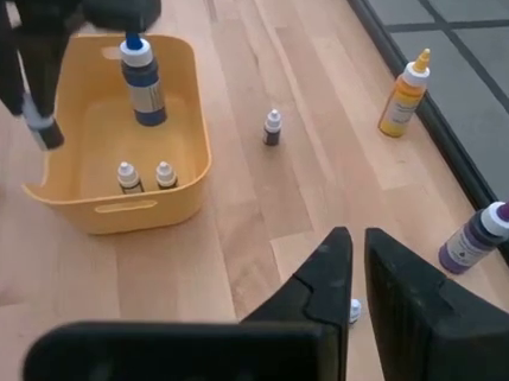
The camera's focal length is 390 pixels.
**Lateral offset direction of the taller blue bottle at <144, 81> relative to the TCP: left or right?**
Left.

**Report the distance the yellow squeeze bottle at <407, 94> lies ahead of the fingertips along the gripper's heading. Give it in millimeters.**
Roughly 356 millimeters.

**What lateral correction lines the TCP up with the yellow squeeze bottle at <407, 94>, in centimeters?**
9.6 centimeters to the right.

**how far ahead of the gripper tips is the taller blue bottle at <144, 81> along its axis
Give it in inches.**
Roughly 12.0 inches.

